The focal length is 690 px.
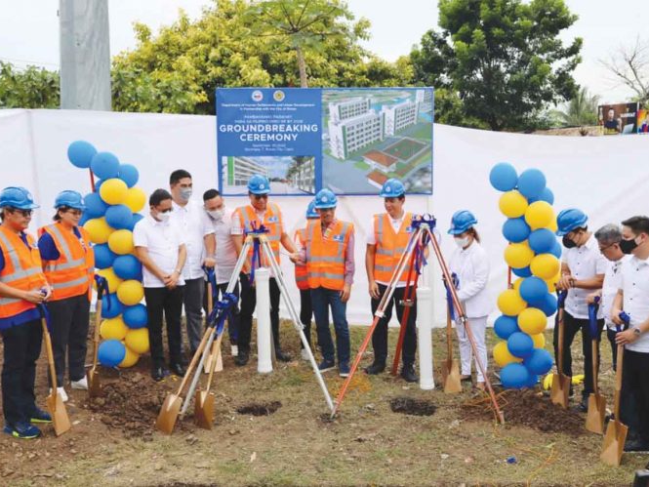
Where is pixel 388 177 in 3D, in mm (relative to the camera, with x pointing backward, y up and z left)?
(-7895, 756, -734)

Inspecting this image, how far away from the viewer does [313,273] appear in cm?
618

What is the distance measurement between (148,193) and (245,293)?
2014mm

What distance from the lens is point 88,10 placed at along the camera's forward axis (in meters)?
7.81

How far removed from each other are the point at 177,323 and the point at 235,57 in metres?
15.2

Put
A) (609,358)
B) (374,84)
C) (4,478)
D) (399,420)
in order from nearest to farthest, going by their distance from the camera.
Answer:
(4,478) < (399,420) < (609,358) < (374,84)

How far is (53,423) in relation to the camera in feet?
16.3

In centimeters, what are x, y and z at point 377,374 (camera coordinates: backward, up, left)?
(-640, -121, -49)

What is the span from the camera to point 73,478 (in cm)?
433

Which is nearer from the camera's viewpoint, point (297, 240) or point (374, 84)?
point (297, 240)

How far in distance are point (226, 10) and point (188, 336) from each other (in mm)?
18432

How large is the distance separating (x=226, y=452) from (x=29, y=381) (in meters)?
1.55

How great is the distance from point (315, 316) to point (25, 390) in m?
2.48

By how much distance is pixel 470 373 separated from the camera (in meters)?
6.16

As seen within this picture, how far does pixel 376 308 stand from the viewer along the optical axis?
20.6ft

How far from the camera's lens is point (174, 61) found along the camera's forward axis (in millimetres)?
21075

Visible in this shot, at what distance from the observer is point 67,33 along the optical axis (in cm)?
781

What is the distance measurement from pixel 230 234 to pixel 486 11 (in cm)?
2059

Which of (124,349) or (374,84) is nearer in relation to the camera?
(124,349)

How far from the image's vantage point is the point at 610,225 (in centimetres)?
463

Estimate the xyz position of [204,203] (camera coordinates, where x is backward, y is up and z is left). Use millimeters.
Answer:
(-6609, 382, 1145)

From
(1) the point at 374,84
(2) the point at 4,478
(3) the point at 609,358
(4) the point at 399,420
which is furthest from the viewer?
(1) the point at 374,84

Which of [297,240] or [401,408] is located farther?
[297,240]
